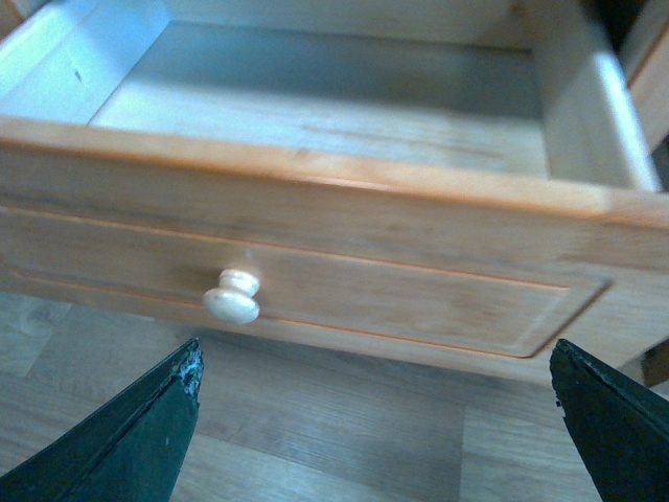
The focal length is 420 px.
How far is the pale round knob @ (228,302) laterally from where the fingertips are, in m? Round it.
Around 0.05 m to the left.
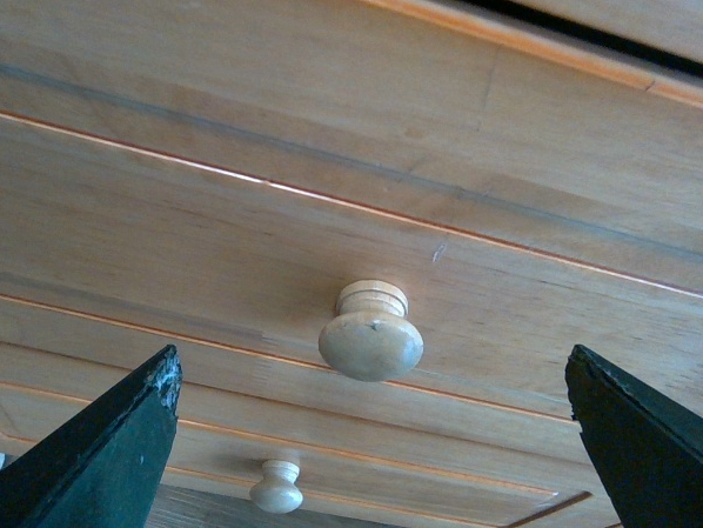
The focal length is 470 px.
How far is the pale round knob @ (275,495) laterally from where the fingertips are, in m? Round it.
Around 0.03 m to the left.
